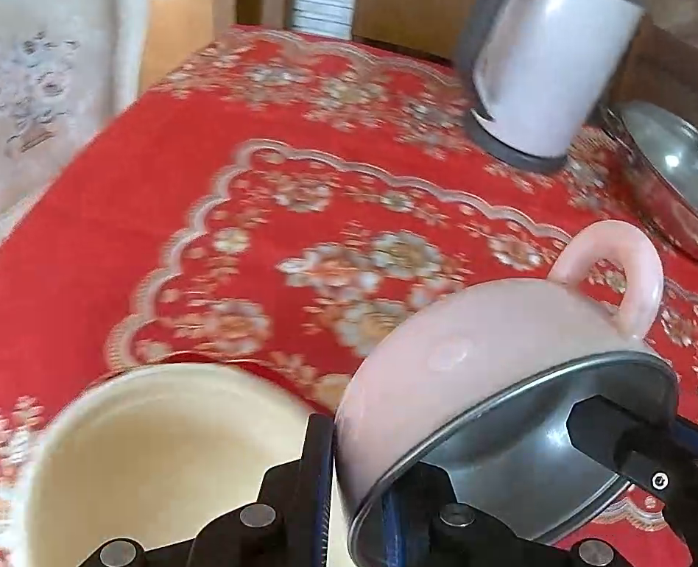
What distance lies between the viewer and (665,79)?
30.26 inches

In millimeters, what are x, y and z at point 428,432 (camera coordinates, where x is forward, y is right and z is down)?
(82, 15, 28)

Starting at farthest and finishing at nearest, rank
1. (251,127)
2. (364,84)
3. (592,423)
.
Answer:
(364,84) > (251,127) > (592,423)

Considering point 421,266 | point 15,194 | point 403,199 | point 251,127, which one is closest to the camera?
point 421,266

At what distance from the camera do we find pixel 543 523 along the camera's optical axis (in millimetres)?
137

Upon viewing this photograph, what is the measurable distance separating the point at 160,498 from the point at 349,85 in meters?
0.51

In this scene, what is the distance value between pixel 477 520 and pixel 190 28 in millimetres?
1188

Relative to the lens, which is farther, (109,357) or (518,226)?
(518,226)

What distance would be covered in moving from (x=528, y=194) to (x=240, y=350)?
33.8 cm

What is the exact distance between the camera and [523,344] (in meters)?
0.09

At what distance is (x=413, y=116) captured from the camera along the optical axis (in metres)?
0.51

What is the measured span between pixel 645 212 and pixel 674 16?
733mm

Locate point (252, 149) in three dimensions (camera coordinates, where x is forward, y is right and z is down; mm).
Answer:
(439, -97, -137)

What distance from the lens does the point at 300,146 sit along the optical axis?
1.473 feet

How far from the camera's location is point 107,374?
0.28m

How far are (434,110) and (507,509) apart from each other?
1.614ft

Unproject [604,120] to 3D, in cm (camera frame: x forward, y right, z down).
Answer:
(44.9, 29.7, -19.8)

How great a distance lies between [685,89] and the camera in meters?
0.77

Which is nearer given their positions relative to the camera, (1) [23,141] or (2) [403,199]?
(2) [403,199]

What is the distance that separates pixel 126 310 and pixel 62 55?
539mm

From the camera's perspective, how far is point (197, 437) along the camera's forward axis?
182mm

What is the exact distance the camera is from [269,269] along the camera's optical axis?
0.35 metres
